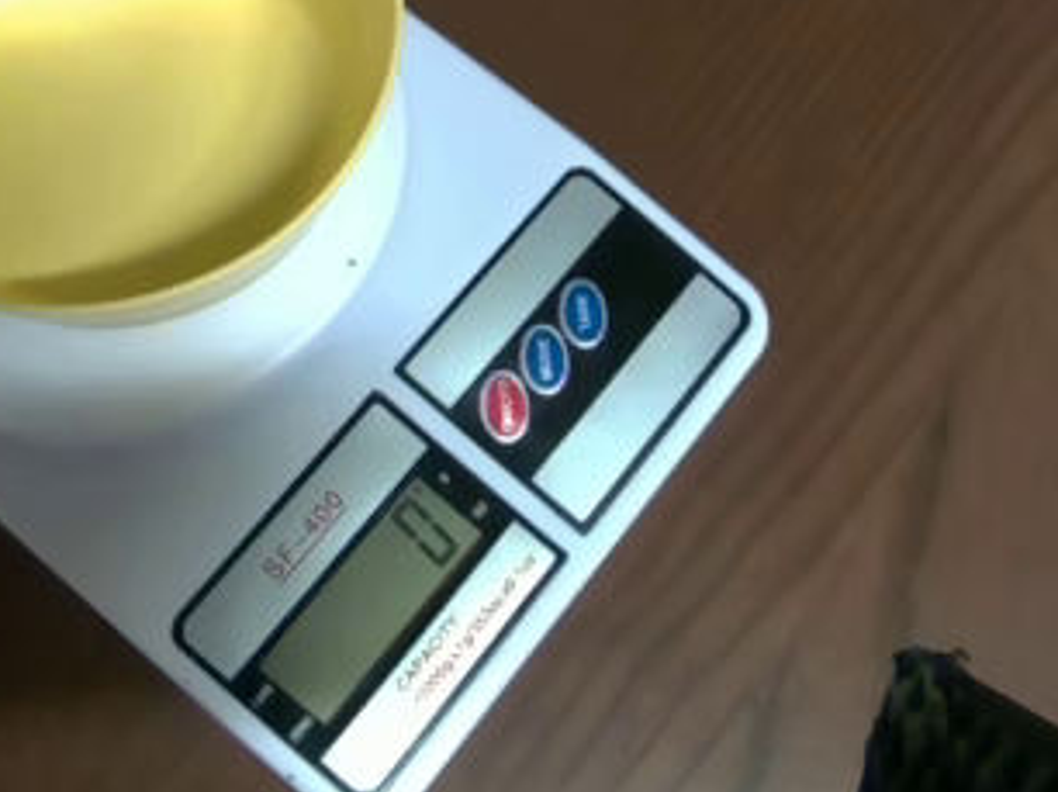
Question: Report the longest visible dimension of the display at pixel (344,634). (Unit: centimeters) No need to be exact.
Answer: It comes to about 5 centimetres.

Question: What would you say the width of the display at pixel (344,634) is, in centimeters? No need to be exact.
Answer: Close to 2 centimetres.

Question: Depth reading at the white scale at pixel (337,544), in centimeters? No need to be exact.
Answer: Close to 24 centimetres.

